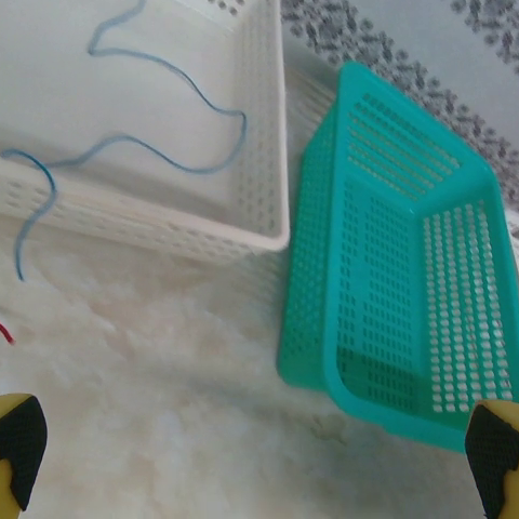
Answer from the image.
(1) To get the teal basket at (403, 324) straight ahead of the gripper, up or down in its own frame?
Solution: Move the gripper down.
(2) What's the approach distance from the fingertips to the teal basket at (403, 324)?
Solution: 13 inches forward.
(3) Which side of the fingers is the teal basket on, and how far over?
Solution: 7 inches right, roughly.
